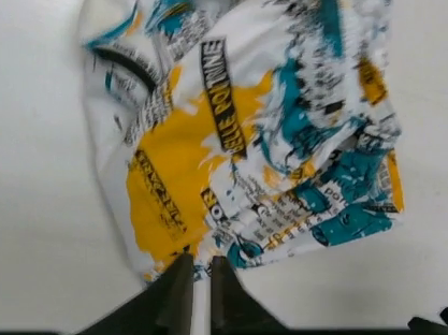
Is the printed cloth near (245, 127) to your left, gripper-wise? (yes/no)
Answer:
No.
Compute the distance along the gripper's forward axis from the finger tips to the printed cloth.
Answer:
16.5 cm.
